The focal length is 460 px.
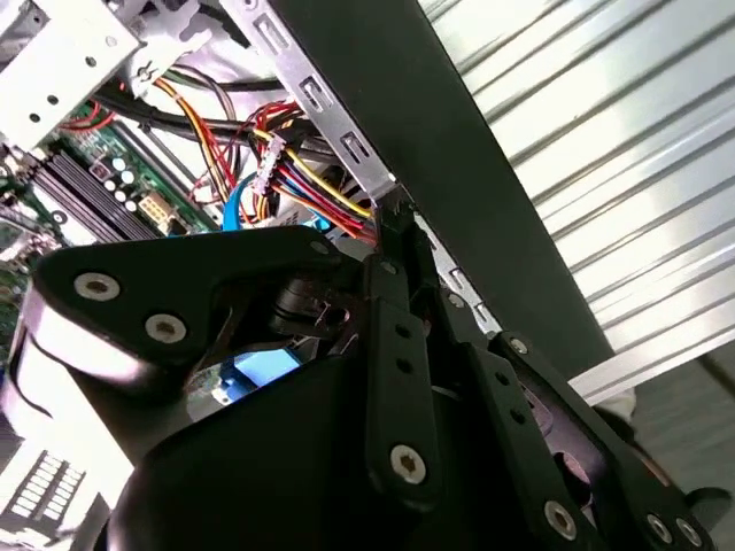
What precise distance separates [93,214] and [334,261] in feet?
0.939

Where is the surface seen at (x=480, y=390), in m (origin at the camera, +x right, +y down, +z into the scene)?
(0.022, 0.023, 0.089)

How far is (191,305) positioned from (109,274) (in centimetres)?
1.4

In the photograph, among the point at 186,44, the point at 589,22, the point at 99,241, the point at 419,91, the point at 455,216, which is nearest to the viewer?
the point at 419,91

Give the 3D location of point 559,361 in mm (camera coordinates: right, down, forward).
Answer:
(91, 41, 213)

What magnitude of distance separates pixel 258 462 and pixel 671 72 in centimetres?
38.3

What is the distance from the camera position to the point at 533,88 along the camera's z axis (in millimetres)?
320

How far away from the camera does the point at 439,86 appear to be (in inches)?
5.79

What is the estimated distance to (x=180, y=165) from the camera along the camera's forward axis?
0.326 meters

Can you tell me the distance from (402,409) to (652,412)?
1807mm

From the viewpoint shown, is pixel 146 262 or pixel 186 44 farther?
pixel 186 44

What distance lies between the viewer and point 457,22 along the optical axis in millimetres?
295

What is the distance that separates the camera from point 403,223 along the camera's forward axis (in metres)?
0.159

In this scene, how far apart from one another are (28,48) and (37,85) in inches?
0.44

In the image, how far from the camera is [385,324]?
9.2 cm

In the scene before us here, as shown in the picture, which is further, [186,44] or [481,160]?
[186,44]

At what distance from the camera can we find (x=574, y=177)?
14.05 inches

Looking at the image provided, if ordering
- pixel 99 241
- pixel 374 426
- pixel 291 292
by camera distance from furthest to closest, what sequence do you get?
1. pixel 99 241
2. pixel 291 292
3. pixel 374 426

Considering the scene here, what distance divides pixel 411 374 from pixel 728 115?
1.279 feet

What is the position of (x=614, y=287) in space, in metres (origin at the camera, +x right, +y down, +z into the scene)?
(0.229, 0.013, 0.414)

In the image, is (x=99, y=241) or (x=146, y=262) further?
(x=99, y=241)

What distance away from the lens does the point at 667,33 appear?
0.998 feet

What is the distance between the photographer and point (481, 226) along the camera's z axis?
0.175m
